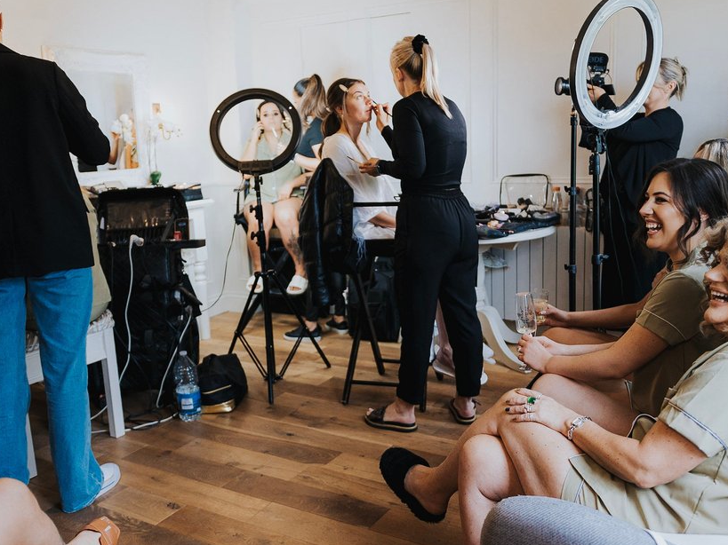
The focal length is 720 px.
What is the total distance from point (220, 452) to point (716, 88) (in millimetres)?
3086

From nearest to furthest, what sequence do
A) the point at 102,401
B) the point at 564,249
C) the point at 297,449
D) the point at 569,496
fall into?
the point at 569,496
the point at 297,449
the point at 102,401
the point at 564,249

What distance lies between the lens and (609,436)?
4.70 ft

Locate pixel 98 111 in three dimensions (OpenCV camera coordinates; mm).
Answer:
(-1578, -958, 4332)

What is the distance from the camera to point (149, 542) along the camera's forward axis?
2.27m

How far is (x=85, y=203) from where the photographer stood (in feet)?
8.62

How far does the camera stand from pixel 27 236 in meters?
2.26

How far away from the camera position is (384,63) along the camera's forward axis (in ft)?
15.4

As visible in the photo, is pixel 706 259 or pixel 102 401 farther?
pixel 102 401

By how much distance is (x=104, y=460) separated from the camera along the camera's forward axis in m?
2.90

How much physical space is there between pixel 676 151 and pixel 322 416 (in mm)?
2189

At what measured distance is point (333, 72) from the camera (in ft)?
16.0

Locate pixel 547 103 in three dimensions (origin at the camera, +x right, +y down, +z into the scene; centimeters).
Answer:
(107, -99, 423)

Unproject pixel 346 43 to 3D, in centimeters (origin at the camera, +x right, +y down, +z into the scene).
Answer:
(-12, -152, 480)

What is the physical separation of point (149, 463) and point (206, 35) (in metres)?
3.29

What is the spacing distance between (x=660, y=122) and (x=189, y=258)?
2812 millimetres

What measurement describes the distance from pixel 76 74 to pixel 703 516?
3984 mm

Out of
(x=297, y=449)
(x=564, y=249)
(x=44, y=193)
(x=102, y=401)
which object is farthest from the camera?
(x=564, y=249)

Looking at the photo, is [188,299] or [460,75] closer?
[188,299]

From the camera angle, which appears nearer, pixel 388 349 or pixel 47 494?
pixel 47 494

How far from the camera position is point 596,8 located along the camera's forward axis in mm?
2379

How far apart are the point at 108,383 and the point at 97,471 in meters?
0.50

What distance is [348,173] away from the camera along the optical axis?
3356mm
